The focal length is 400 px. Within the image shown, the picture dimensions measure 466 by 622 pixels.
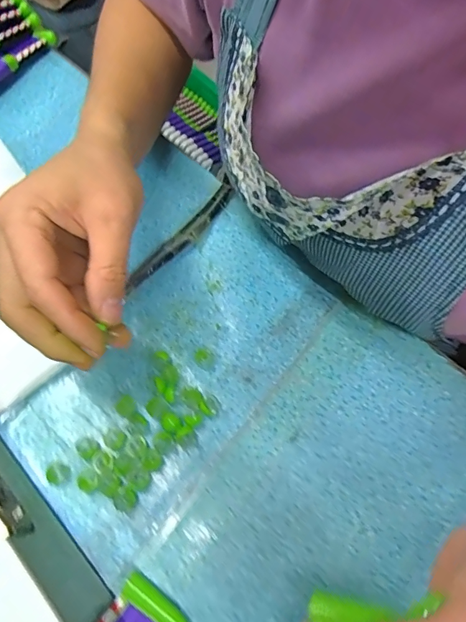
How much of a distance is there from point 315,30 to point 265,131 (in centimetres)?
5.4

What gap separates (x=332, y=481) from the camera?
0.258m

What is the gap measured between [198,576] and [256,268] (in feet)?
0.650

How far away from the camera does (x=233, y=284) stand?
0.301m

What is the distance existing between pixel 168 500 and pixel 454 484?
0.174 meters

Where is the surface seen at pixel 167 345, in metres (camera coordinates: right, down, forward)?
(-0.046, 0.023, 0.280)

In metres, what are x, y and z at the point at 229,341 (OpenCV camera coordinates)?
(-0.003, 0.021, 0.286)

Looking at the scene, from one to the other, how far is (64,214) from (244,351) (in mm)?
149

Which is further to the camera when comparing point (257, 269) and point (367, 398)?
point (257, 269)

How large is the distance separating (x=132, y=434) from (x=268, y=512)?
0.092 metres

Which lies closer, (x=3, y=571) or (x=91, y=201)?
(x=3, y=571)

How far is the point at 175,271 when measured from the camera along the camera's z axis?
30.7 cm

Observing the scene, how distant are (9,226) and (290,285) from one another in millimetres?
197

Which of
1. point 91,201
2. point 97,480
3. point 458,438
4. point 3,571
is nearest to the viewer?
point 3,571

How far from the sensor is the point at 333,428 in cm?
27.1

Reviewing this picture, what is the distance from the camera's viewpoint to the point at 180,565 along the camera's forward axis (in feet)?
0.762

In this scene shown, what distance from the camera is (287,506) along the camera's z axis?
25.0cm

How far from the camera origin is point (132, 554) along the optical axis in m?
0.230

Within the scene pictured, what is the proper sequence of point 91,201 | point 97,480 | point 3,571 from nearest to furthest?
point 3,571
point 91,201
point 97,480

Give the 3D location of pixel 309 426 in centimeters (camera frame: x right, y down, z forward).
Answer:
(4.8, 7.3, 26.9)

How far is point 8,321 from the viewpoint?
195 millimetres

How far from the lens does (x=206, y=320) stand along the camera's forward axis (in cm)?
29.2

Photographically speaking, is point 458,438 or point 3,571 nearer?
point 3,571
